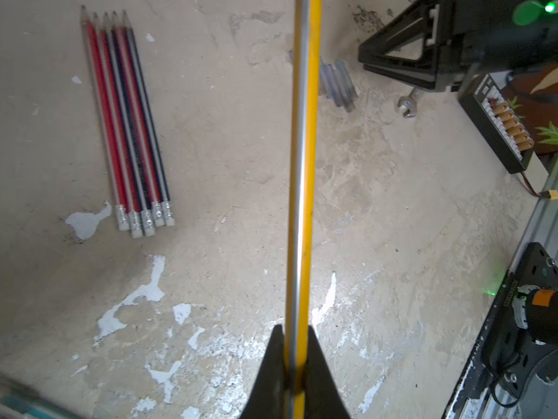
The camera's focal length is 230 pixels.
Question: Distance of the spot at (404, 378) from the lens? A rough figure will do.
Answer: Roughly 25 centimetres

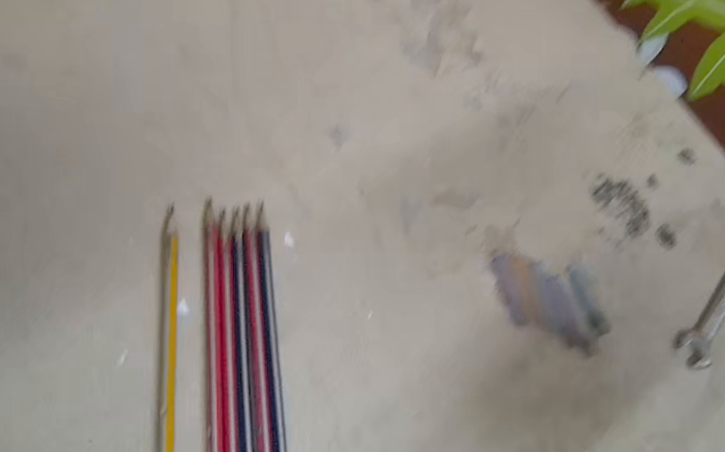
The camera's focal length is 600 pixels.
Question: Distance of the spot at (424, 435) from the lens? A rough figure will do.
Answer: Roughly 35 centimetres

